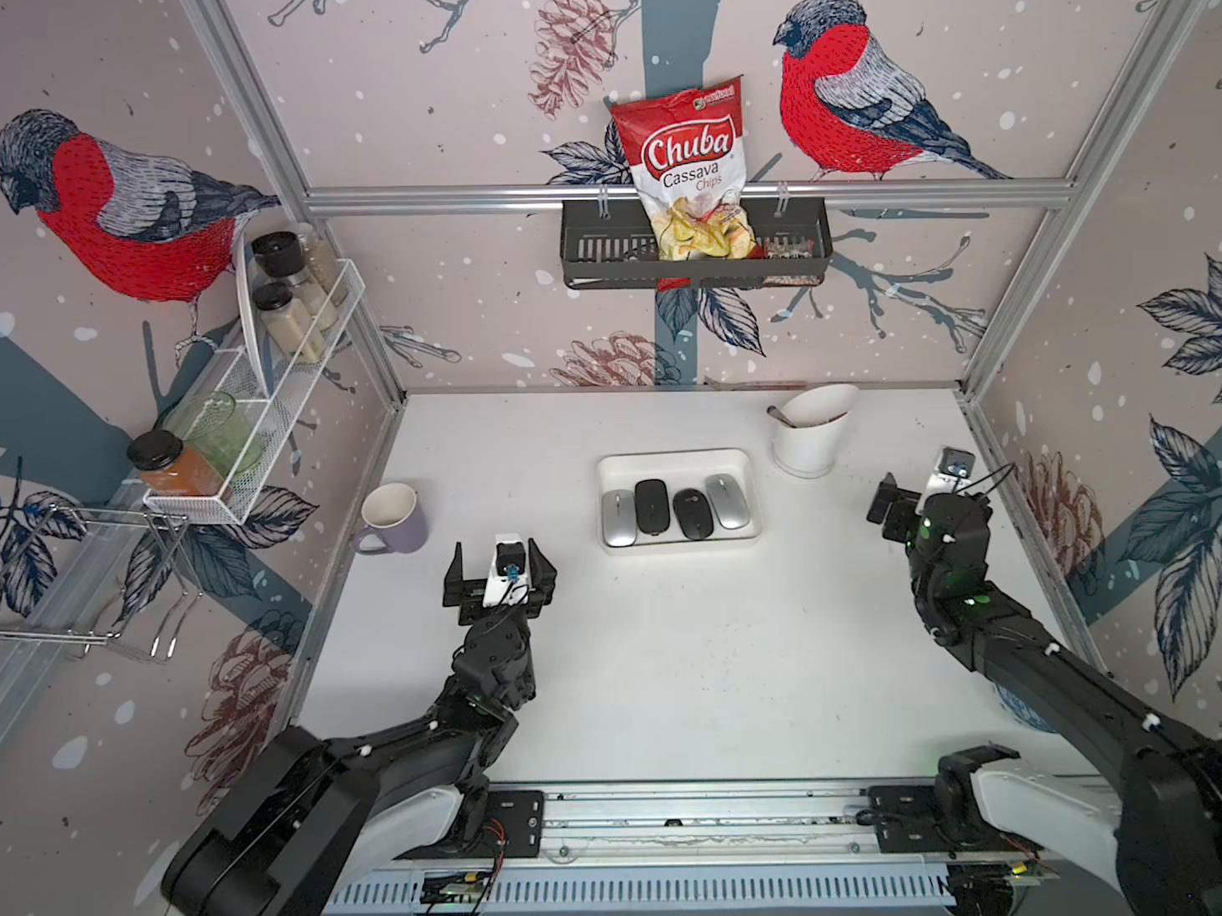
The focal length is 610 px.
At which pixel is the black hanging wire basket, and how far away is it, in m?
(607, 244), 0.950 m
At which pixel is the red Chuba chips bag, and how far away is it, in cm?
(698, 211), 86.7 cm
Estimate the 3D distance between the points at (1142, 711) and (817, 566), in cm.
57.4
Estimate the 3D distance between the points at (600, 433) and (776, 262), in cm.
46.5
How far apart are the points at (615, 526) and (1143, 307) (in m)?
0.824
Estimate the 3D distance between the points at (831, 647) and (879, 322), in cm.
63.9
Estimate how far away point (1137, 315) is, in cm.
84.2
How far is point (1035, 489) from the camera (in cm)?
108.6
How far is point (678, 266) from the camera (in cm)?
88.2
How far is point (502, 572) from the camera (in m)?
0.689
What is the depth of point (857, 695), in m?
0.850
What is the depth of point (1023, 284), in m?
1.065
